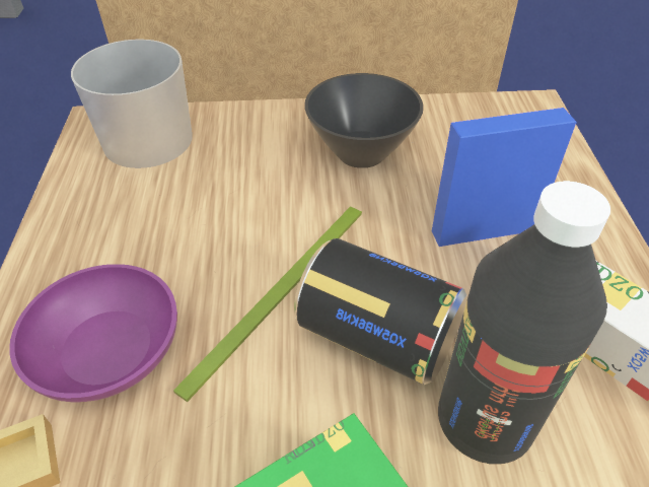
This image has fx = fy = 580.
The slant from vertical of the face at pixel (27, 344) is 32 degrees.
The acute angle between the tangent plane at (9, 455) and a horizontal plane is 0 degrees.
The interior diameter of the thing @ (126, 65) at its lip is 10.3 cm.
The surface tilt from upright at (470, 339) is 0 degrees.
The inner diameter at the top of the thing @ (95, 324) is 11.3 cm.
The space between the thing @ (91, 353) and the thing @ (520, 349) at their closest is 19.7 cm.
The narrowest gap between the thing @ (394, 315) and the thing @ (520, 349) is 0.8 cm.
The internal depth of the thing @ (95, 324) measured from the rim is 2.9 cm.
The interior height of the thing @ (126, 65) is 8.8 cm.
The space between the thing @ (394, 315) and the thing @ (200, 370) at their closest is 2.9 cm.
